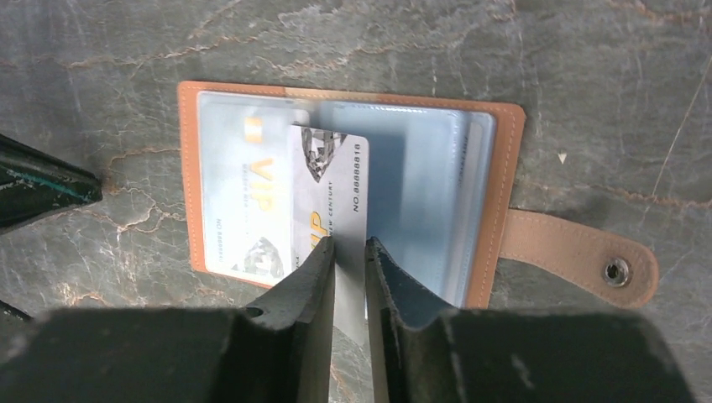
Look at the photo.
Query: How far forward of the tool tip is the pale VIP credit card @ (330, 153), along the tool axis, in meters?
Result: About 0.033 meters.
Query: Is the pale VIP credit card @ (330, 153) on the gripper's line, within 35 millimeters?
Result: Yes.
